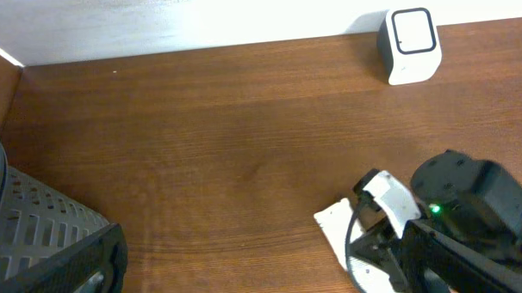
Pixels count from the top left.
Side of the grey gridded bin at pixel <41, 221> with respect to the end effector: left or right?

I'd say left.

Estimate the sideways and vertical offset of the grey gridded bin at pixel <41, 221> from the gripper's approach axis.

It's 0.227 m left and 0.126 m down in the gripper's frame.

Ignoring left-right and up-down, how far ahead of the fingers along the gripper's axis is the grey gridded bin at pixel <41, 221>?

0.144 m forward.

